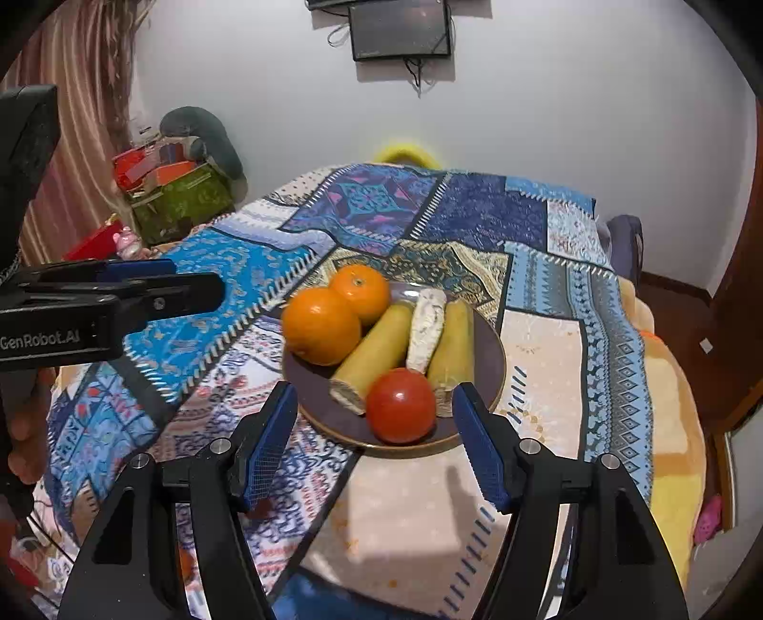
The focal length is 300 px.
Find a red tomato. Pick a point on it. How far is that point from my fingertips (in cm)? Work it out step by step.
Where the fingertips would meet: pixel (375, 397), depth ≈ 12.9 cm
Red tomato: pixel (402, 406), depth ≈ 17.3 cm
Forward = object depth - fingertip depth = 17.3 - 12.9 = 4.4 cm
Right of the fingertips ≈ 1.7 cm
Down from the fingertips ≈ 1.8 cm
Straight-line distance = sqrt(forward^2 + right^2 + down^2) = sqrt(4.4^2 + 1.7^2 + 1.8^2) = 5.0 cm
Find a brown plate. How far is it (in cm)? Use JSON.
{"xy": [491, 353], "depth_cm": 24.1}
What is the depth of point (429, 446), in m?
0.179
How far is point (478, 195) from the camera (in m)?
0.474
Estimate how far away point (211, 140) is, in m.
1.145
